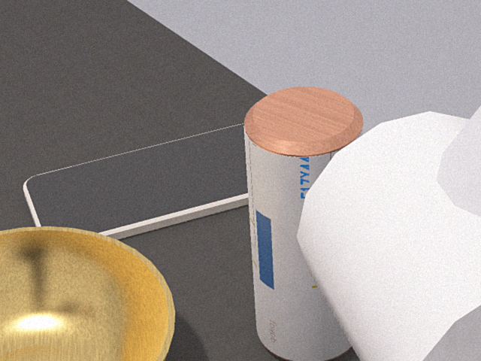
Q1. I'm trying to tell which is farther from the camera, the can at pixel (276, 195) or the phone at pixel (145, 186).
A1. the phone

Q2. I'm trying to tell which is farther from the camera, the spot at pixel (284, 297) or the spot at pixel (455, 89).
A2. the spot at pixel (455, 89)

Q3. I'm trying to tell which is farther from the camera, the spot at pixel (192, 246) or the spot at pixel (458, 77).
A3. the spot at pixel (458, 77)

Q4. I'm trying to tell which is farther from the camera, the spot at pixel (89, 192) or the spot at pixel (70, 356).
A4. the spot at pixel (89, 192)

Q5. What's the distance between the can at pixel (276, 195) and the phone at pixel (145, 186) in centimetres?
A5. 19.0 cm

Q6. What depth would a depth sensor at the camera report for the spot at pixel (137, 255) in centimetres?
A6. 56.7 cm

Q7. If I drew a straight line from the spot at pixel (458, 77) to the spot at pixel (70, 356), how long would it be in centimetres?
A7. 194.9 cm

